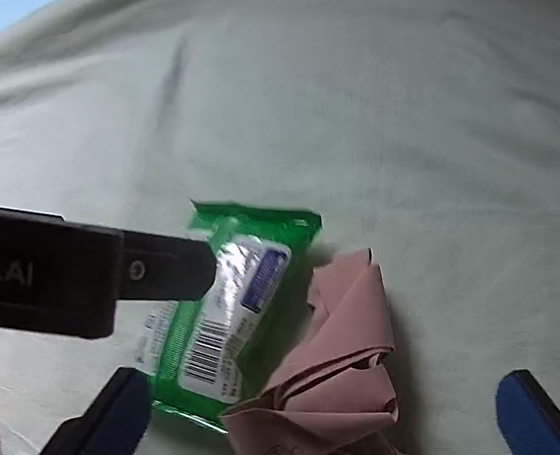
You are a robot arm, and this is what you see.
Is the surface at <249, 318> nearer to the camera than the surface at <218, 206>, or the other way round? The surface at <249, 318>
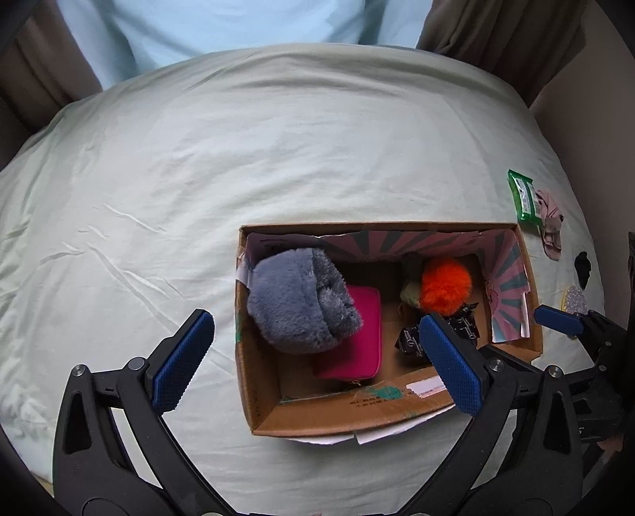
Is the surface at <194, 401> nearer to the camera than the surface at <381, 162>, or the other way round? The surface at <194, 401>
